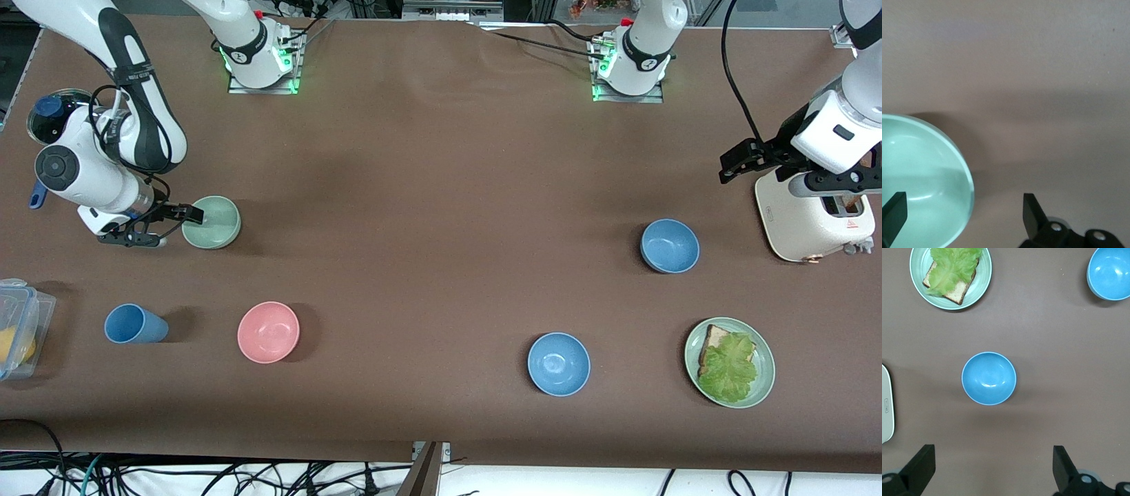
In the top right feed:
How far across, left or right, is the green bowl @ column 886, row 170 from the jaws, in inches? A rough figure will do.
3 inches left
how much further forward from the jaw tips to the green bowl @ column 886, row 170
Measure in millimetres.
approximately 40 millimetres
